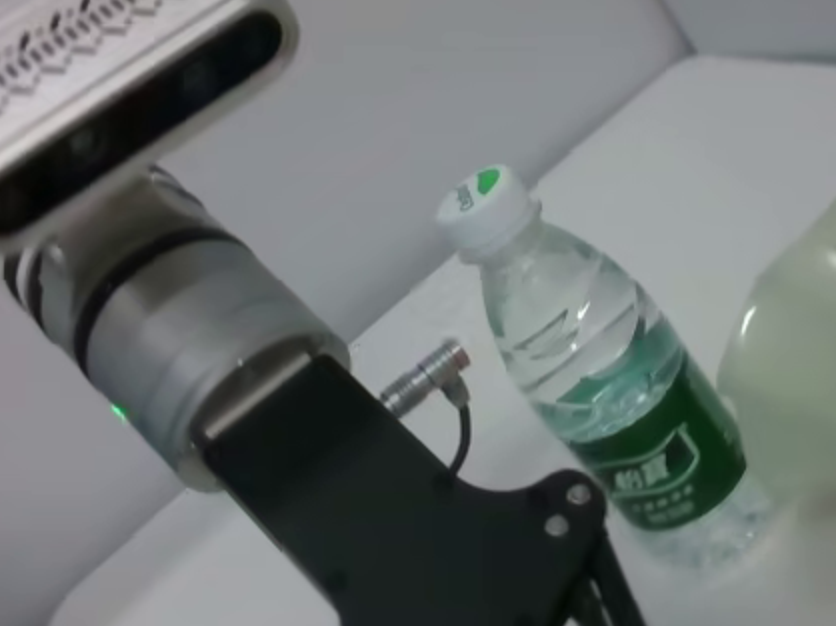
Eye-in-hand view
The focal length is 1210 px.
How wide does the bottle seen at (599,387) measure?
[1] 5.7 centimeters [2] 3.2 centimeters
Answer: [1]
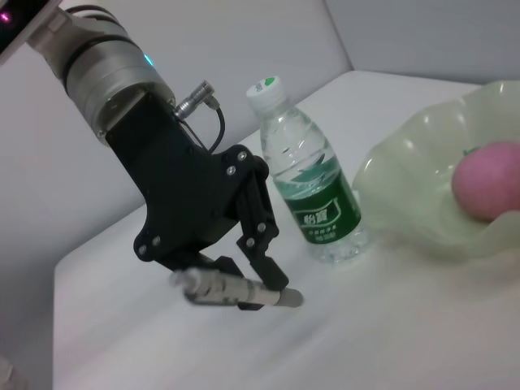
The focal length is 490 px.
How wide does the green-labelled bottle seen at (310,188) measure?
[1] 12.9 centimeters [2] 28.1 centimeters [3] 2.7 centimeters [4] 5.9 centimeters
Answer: [4]
